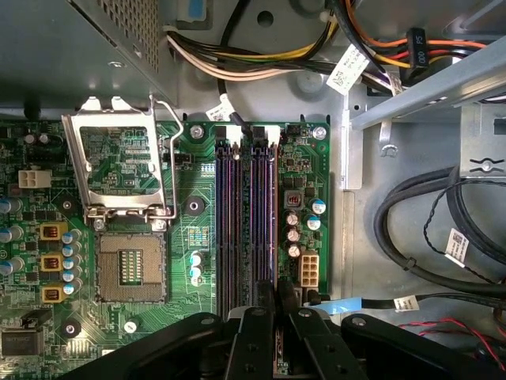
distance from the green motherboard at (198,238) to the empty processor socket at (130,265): 4 centimeters.
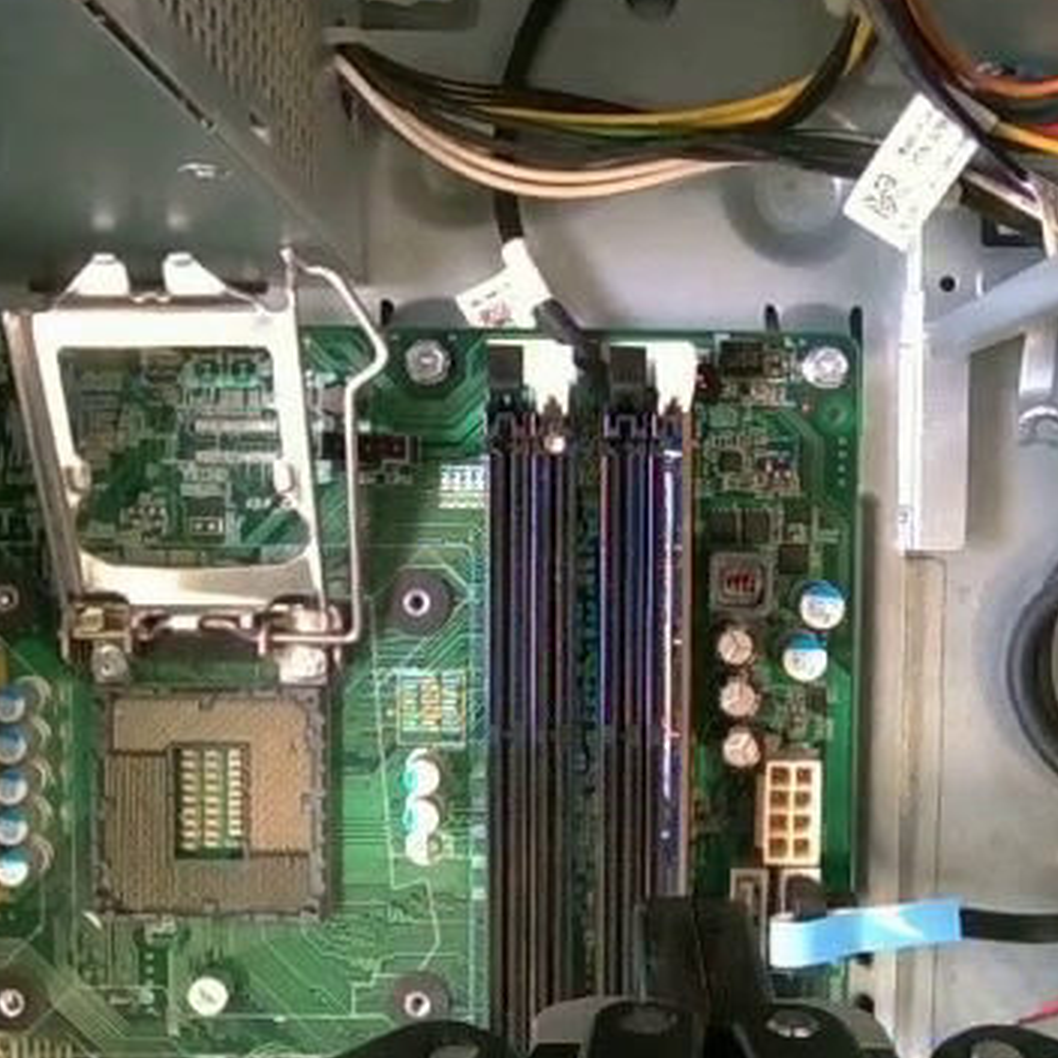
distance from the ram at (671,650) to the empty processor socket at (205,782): 9 centimeters.
